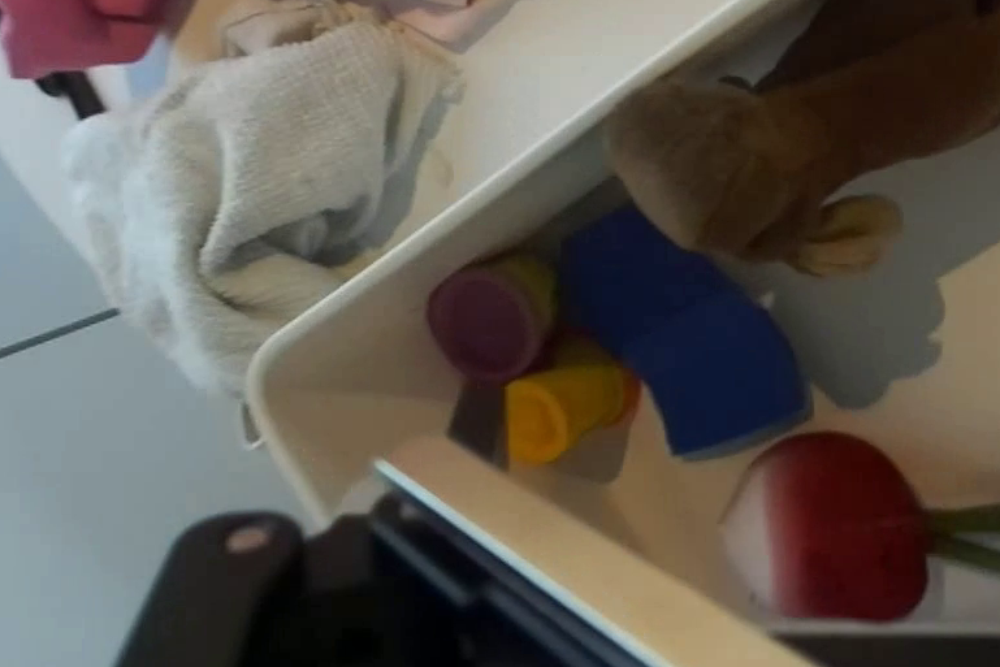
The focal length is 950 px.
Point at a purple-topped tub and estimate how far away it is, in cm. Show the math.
Location: (488, 324)
Edge pixels: (432, 336), (558, 306)
Size in the image = sqrt((558 - 432)^2 + (336 - 306)^2) = 130 px
Real size ≈ 5.6 cm
Distance = focal length * real size / size in the image = 950 * 5.6 / 130 = 40.9 cm
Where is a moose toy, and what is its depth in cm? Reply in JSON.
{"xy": [908, 66], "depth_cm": 25.7}
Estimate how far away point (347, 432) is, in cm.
35.4
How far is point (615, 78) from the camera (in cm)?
41.9
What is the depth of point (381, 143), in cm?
43.6
